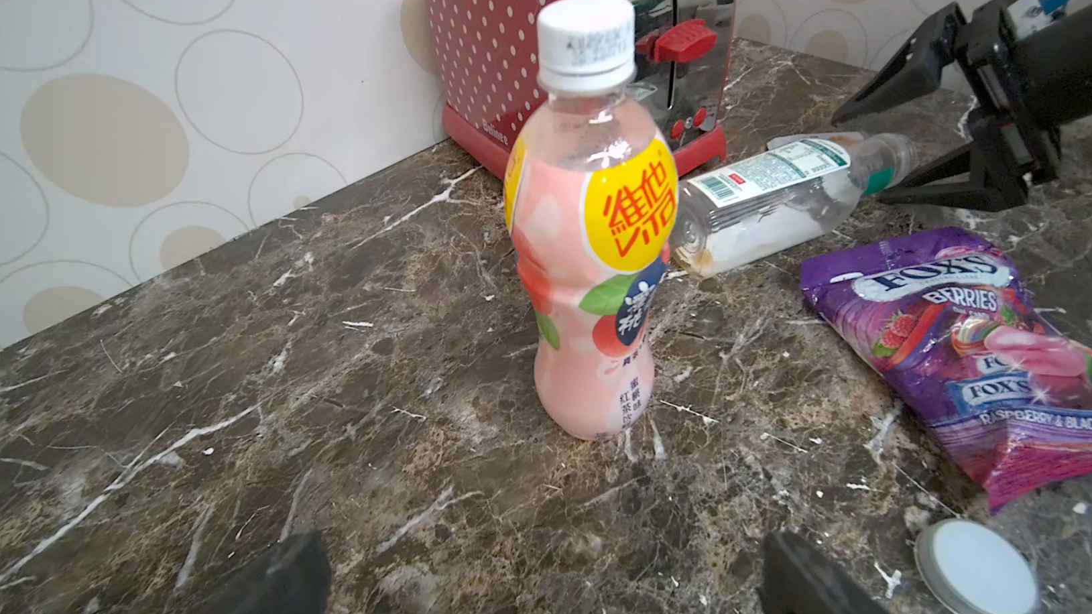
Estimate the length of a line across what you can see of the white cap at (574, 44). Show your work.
True size ≈ 2.9 cm
Endpoints: (538, 45), (634, 44)
Size in pixels = √((634 - 538)² + (45 - 44)²) = 96 px
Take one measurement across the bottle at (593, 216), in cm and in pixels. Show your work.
True size ≈ 6.3 cm
Endpoints: (504, 205), (672, 227)
Size in pixels = √((672 - 504)² + (227 - 205)²) = 169 px
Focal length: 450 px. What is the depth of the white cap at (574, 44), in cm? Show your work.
Distance from the camera = focal length · true size / size in pixels = 450 · 2.9 / 96 = 13.6 cm
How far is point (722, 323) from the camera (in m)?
0.318
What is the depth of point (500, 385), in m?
0.302
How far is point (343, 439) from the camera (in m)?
0.288
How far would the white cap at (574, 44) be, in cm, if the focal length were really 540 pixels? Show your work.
Distance from the camera = focal length · true size / size in pixels = 540 · 2.9 / 96 = 16.3 cm
